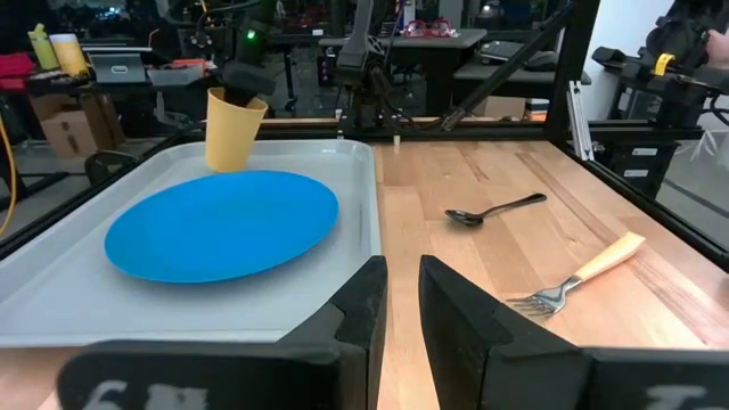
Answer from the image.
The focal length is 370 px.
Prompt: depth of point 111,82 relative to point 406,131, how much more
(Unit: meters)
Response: 0.992 meters

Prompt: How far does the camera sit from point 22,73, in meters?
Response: 1.855 meters

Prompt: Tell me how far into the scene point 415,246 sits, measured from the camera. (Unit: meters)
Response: 0.404 meters

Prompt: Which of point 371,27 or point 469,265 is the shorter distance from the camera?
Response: Point 469,265

